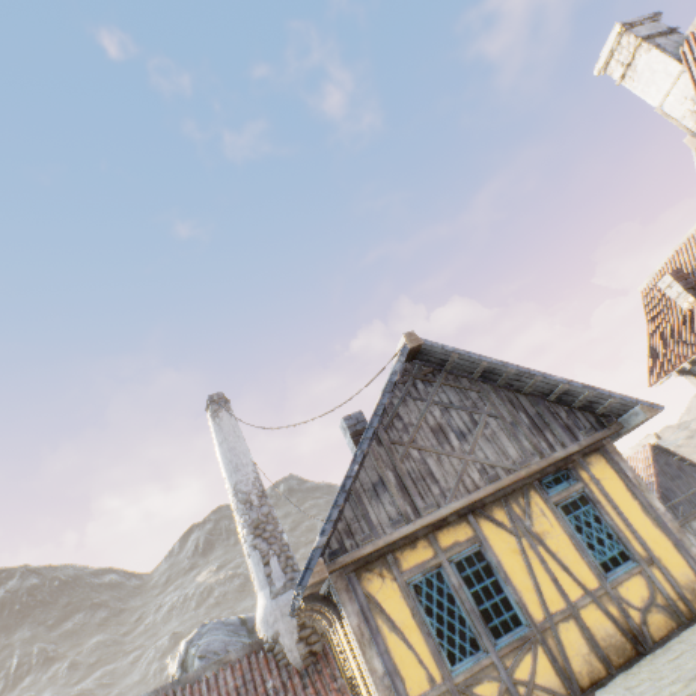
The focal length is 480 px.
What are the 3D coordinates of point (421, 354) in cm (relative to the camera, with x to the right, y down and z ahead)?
(140, 10, 964)

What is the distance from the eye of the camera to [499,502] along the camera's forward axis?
29.0ft

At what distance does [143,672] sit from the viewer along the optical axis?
64.7 m

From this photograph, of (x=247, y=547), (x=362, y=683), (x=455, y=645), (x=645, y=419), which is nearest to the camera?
(x=455, y=645)

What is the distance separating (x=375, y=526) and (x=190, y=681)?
21.8ft

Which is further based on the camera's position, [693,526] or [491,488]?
[693,526]

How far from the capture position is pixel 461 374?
32.1 ft

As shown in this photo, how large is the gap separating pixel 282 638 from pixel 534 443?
712 cm

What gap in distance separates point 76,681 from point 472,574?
83.4 m

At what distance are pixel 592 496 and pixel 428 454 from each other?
118 inches

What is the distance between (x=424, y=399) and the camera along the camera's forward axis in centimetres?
942

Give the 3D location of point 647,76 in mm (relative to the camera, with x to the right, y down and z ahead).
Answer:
(8131, -7477, 13269)

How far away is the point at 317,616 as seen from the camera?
9.83 m

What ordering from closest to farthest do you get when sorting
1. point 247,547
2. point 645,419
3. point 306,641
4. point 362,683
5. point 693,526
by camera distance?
point 362,683 < point 645,419 < point 306,641 < point 247,547 < point 693,526

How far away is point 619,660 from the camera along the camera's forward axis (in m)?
7.84

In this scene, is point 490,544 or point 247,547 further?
point 247,547

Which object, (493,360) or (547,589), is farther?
(493,360)

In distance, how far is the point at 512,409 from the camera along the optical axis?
957 cm

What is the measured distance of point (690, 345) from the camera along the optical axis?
14.1 meters

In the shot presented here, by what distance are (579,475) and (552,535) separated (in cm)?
129

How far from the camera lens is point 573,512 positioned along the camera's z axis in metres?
8.93

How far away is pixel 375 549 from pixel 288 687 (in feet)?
17.0

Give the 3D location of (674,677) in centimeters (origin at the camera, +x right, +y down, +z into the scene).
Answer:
(391, 395, 646)
